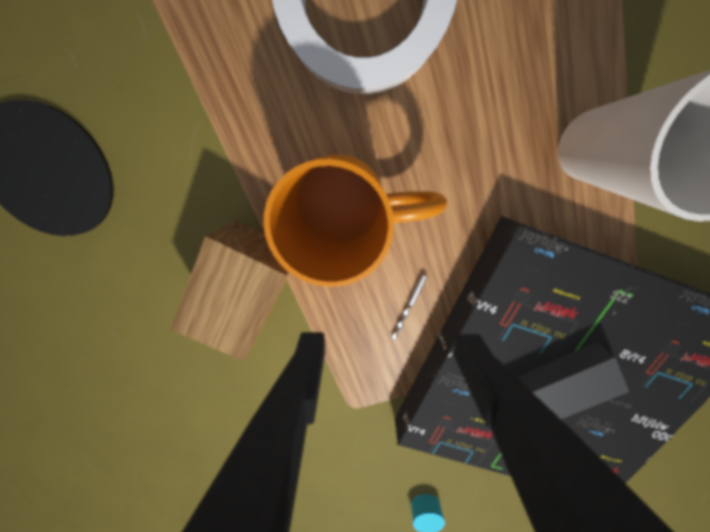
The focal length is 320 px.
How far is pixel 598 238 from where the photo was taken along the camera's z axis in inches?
10.01

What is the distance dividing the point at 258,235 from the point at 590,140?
0.233 meters

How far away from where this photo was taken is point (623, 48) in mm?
208

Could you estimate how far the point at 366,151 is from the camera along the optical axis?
0.768 ft

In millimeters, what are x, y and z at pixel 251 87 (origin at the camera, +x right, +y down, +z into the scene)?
(-73, -125, 220)

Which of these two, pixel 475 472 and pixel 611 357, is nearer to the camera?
pixel 611 357

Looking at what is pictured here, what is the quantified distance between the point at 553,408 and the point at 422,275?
14.8 cm

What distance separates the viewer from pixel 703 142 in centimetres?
18.0

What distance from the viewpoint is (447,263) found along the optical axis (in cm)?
26.5

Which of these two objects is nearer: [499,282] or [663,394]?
[499,282]

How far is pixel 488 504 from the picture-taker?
0.373 m

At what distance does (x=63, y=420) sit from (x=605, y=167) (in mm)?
530

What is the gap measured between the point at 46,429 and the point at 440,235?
0.459 metres

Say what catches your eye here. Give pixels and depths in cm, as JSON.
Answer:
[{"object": "block", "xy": [230, 290], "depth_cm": 22.0}, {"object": "box", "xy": [553, 319], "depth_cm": 24.5}, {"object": "cup", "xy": [635, 142], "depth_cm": 15.5}, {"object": "coaster", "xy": [51, 170], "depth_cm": 24.0}, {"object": "cap", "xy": [427, 514], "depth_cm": 34.9}, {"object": "mug", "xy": [338, 219], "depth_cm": 24.9}]

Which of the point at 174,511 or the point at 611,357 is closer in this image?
the point at 611,357

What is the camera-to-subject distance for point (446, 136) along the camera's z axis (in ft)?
0.752

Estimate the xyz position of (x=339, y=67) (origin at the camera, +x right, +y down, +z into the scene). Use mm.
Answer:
(-10, -123, 194)

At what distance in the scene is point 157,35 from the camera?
0.211 metres
